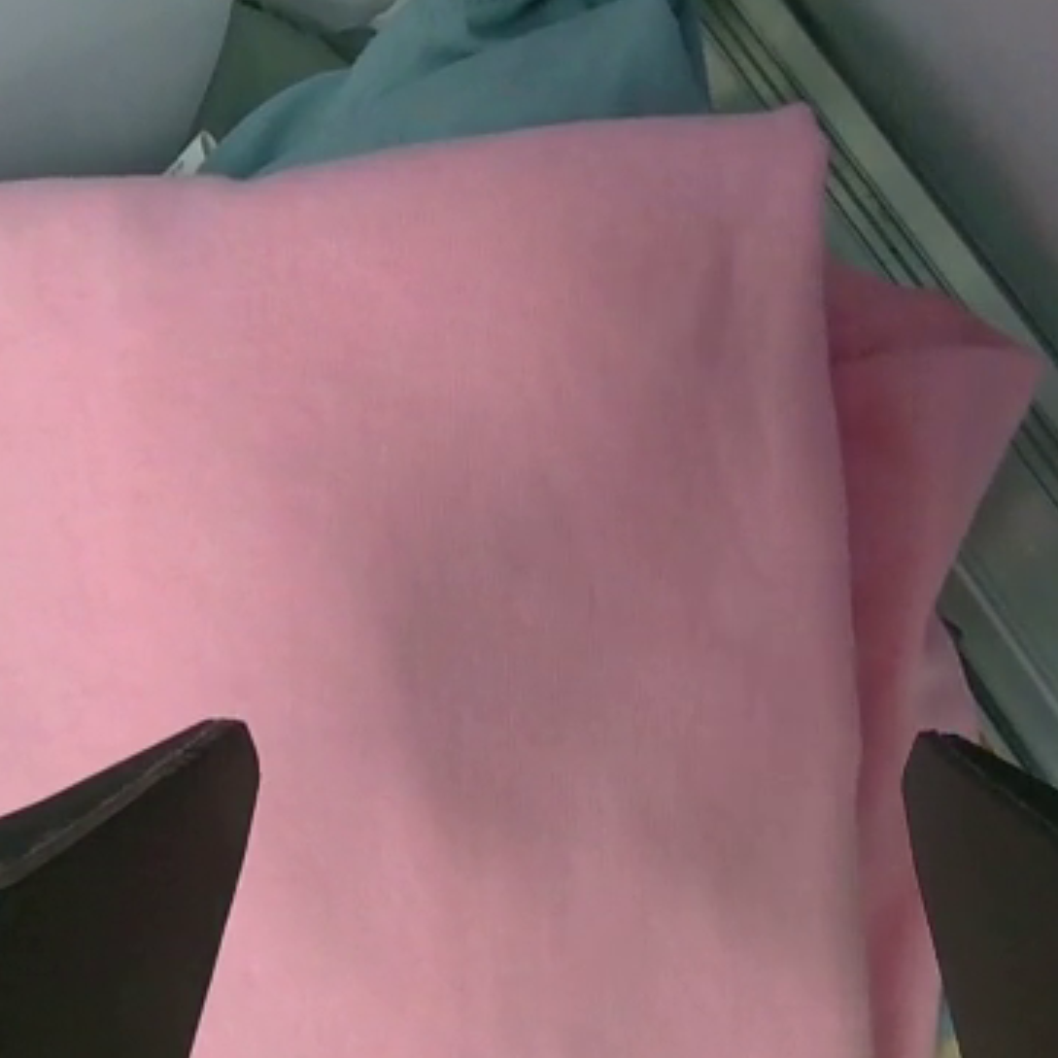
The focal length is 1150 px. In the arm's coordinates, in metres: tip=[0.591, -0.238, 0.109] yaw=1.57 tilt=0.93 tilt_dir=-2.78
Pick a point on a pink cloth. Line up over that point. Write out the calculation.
Pink cloth: pixel (426, 464)
Where the gripper would land: (666, 717)
Gap right in the picture ≈ -0.039 m
Gap up in the picture ≈ 0.040 m
Picture right, in the arm's axes = (cos(yaw), sin(yaw)) = (cos(1.57), sin(1.57)) = (0.001, 1.000)
Picture up, in the arm's axes = (-sin(yaw), cos(yaw)) = (-1.000, 0.001)
Move = gap right · picture right + gap up · picture up = -0.039 · (0.001, 1.000) + 0.040 · (-1.000, 0.001) = (-0.040, -0.039) m
New position = tip + move = (0.591, -0.238) + (-0.040, -0.039) = (0.551, -0.277) m
Distance to move = √((-0.040)² + (-0.039)²) = 0.056 m
Lined up before the move (within 0.02 m)? 0.056 ≥ 0.02, so no
